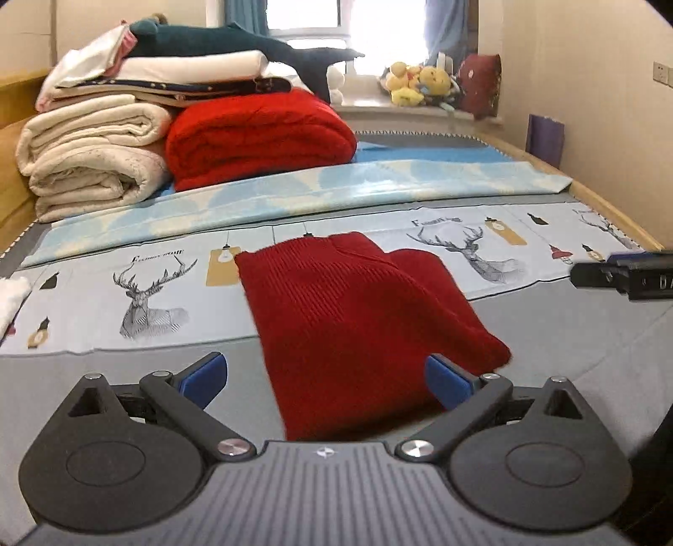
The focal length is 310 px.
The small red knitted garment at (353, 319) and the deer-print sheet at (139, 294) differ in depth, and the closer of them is the small red knitted garment.
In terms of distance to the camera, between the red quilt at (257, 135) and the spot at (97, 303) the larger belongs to the red quilt at (257, 135).
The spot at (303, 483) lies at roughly two inches from the camera.
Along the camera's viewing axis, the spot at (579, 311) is seventeen inches out.
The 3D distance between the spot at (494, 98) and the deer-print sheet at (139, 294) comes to sixty-eight inches.
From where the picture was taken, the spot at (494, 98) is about fifty inches away.
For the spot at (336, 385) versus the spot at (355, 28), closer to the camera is the spot at (336, 385).
